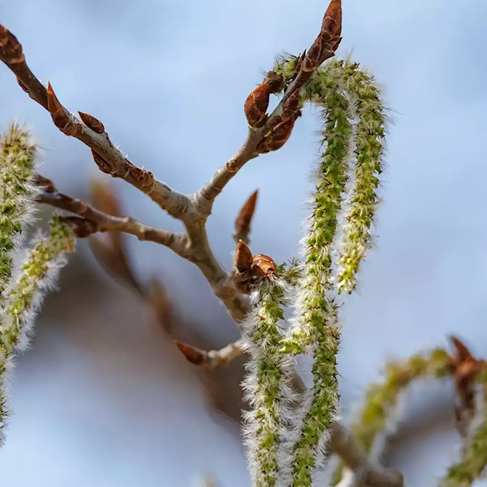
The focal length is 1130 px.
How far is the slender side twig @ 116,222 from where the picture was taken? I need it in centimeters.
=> 22.0
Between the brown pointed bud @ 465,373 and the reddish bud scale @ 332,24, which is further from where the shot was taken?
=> brown pointed bud
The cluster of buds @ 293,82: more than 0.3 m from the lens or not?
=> No
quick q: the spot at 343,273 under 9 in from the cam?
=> Yes
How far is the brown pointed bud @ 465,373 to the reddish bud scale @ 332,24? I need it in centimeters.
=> 10.5
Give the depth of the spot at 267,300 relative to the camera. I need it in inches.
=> 7.3
